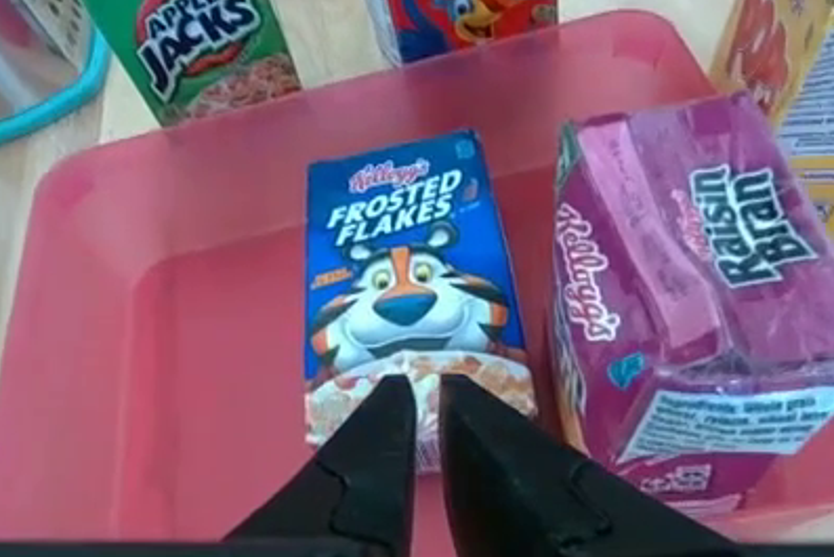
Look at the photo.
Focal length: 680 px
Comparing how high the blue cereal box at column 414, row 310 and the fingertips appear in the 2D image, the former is higher.
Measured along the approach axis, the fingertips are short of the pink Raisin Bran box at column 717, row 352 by 15 mm.
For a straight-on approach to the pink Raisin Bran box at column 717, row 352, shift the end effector 55 mm to the right and 1 mm up.
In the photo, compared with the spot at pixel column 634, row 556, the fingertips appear higher.
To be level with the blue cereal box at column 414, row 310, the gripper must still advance 115 mm.
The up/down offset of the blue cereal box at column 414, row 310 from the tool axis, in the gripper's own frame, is 32 mm down.
